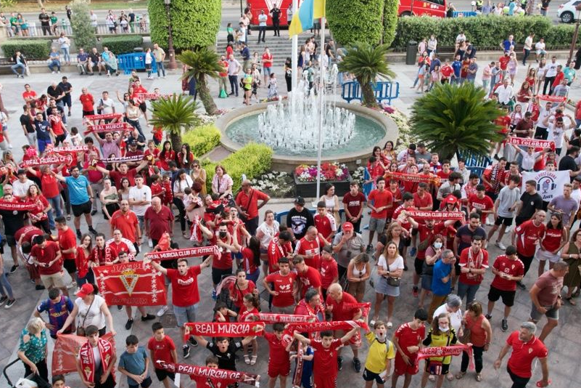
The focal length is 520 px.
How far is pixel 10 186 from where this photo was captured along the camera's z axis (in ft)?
32.4

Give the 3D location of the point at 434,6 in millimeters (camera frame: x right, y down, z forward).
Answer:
(8112, -10543, 29553)

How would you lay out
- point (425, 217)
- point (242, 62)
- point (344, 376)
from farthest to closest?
point (242, 62) > point (425, 217) > point (344, 376)

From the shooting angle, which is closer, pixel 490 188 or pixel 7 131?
pixel 490 188

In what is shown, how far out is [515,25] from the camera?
2714 centimetres

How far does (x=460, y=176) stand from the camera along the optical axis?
9.95 metres

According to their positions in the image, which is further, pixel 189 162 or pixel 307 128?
pixel 307 128

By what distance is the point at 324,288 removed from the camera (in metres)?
8.00

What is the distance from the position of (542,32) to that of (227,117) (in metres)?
19.8

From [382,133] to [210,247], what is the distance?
29.5 feet

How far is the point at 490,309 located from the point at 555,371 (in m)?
1.26

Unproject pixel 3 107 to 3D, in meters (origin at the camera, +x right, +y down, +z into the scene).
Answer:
(-10.25, -3.07, 18.50)

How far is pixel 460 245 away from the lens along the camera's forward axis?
8371 millimetres

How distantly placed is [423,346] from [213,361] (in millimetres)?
2683

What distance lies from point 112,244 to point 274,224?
2.61m

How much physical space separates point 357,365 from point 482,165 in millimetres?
7257

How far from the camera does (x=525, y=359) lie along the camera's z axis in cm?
631

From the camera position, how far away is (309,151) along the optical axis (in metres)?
14.5

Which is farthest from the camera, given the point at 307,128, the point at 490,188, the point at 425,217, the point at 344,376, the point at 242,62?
the point at 242,62

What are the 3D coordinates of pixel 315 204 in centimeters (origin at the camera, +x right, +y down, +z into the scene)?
(57, 25, 1201)

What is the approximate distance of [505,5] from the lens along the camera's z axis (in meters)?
42.5

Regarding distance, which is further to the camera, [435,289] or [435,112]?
[435,112]

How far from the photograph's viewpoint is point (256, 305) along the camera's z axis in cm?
694
